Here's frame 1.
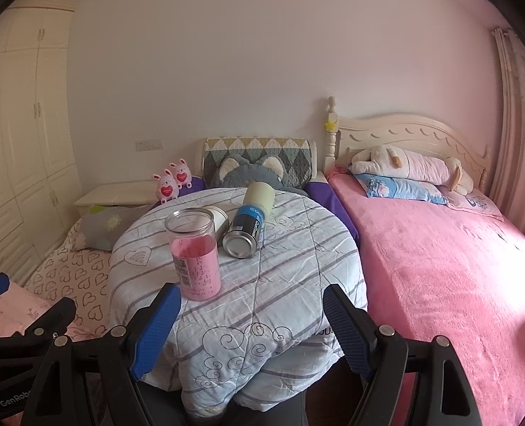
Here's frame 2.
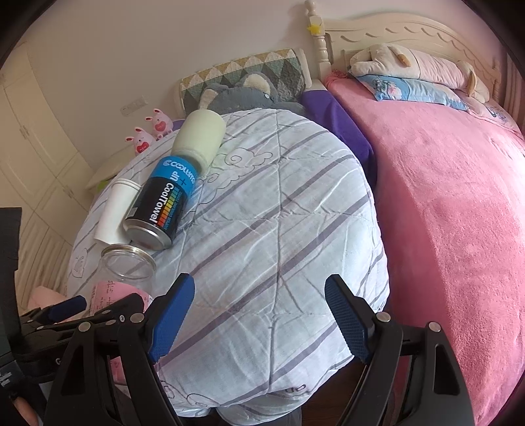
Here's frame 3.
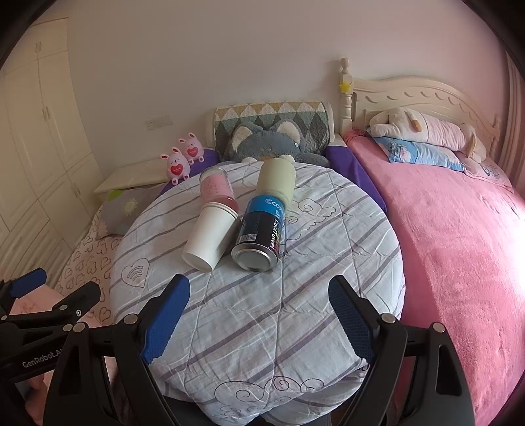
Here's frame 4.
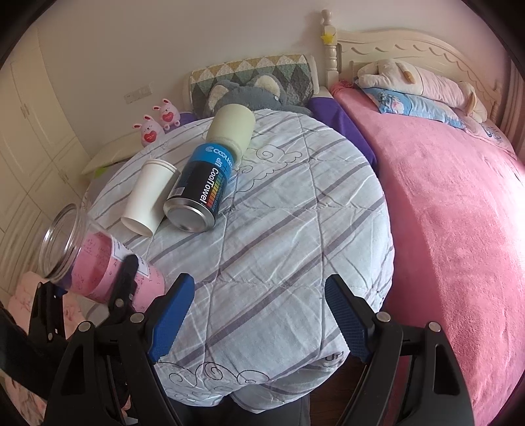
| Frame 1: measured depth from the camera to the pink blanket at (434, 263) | 59 cm. |
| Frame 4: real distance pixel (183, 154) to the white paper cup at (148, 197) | 18 cm. |
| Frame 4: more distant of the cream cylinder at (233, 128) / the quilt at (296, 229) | The cream cylinder. |
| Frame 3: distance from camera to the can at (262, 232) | 27 cm. |
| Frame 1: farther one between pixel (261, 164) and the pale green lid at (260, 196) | Pixel (261, 164). |
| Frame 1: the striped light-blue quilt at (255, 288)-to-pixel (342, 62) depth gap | 80 cm. |
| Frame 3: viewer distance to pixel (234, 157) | 102 cm. |
